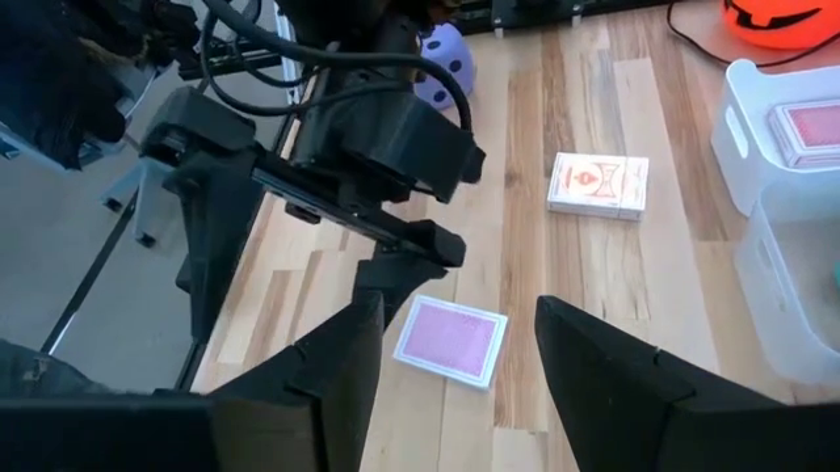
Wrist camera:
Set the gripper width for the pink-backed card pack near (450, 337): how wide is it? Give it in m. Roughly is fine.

My estimate is 0.09m.

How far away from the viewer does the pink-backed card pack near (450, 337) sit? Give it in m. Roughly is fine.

Maybe 0.39m.

